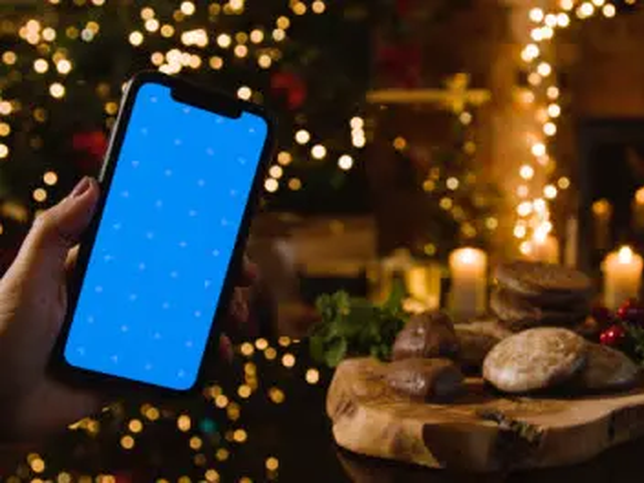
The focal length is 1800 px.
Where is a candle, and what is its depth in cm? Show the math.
Pixel: (467, 282)
Opposite edges: (465, 317), (469, 247)
Size in the image = √((469 − 465)² + (317 − 247)²) = 70 px
Actual size ≈ 7.2 cm
Depth = focal length × actual size ÷ size in the image = 1800 × 7.2 ÷ 70 = 185.1 cm
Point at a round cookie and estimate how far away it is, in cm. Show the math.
Pixel: (535, 361)
Opposite edges: (482, 374), (586, 344)
Size in the image = √((586 − 482)² + (374 − 344)²) = 108 px
Actual size ≈ 8.4 cm
Depth = focal length × actual size ÷ size in the image = 1800 × 8.4 ÷ 108 = 140.0 cm
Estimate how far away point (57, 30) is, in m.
2.332
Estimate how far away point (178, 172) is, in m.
1.188
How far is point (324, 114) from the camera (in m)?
2.444
